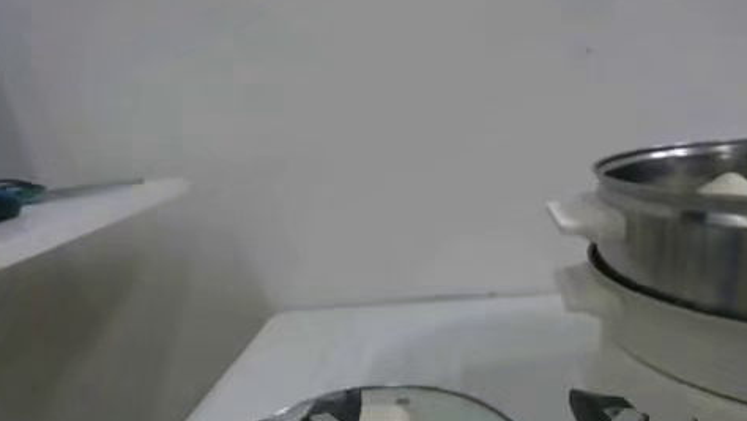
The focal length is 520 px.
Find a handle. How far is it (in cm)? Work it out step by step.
Position in the image: (587, 219)
Opposite edges: (552, 217), (623, 217)
Size in pixels = 623 - 552 = 71 px
Physical size ≈ 5.0 cm
Depth = focal length * physical size / size in pixels = 520 * 5.0 / 71 = 36.6 cm
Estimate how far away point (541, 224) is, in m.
0.72
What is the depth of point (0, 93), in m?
0.66
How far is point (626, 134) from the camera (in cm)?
67.9
